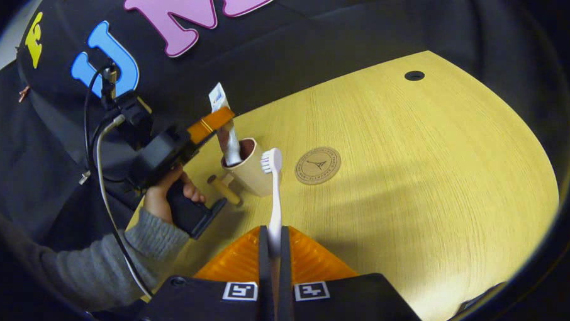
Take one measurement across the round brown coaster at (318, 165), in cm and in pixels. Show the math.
True size: about 8.9 cm
Opposite edges: (295, 177), (339, 155)
Size in the image = sqrt((339 - 295)^2 + (177 - 155)^2) = 49 px
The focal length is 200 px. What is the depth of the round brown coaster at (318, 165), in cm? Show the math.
Distance = focal length * true size / size in the image = 200 * 8.9 / 49 = 36.3 cm
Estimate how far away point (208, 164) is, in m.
0.550
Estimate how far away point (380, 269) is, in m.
0.160
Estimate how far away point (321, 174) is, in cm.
32.6
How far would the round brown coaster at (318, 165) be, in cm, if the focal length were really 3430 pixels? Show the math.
Distance = focal length * true size / size in the image = 3430 * 8.9 / 49 = 623.0 cm
